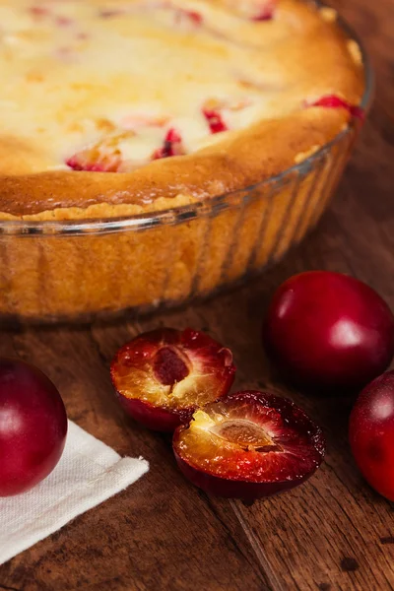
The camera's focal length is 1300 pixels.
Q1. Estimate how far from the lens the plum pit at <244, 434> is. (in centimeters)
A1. ~42.9 cm

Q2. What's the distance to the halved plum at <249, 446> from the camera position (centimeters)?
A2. ~42.4 cm

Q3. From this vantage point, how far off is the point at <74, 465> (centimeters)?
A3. ~44.3 cm

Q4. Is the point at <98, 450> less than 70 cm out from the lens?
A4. yes

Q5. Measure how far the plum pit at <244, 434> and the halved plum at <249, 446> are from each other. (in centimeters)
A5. ~0.7 cm

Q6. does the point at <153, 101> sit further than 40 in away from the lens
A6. no

